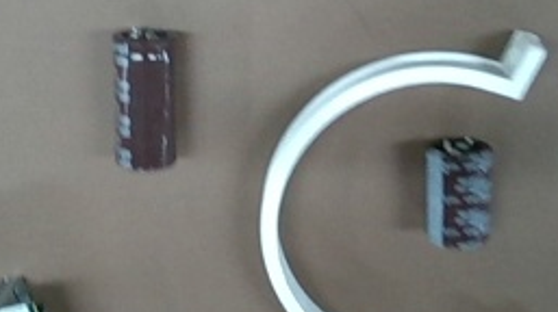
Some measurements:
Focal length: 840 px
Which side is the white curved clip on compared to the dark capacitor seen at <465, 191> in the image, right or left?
left
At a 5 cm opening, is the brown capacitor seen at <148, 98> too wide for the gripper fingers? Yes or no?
no
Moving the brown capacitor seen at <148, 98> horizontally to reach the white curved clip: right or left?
right
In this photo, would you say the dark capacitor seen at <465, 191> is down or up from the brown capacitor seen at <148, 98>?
down
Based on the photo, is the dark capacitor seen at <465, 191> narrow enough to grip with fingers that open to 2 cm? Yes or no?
no
